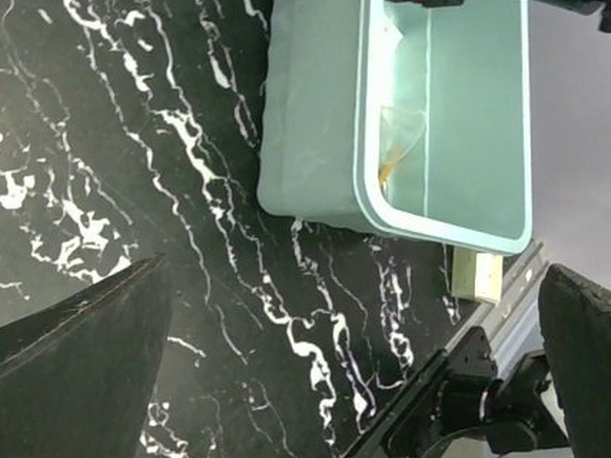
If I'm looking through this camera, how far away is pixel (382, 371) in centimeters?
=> 59.3 centimetres
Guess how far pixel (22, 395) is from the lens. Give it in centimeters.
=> 8.9 centimetres
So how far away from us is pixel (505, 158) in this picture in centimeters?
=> 53.4 centimetres
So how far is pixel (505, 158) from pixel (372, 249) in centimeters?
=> 15.3 centimetres
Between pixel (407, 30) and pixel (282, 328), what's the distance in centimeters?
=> 33.3 centimetres
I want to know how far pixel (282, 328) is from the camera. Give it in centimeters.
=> 51.4 centimetres
